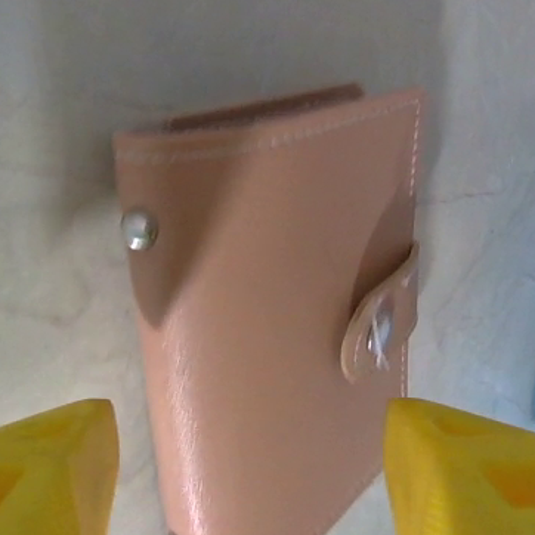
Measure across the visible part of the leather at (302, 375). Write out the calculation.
True size: about 10.5 cm
Opposite edges: (264, 103), (324, 532)
Size in the image = sqrt((324 - 264)^2 + (532 - 103)^2) = 433 px
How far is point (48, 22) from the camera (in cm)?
9.3
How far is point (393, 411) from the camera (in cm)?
8.7
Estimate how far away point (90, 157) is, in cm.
10.4
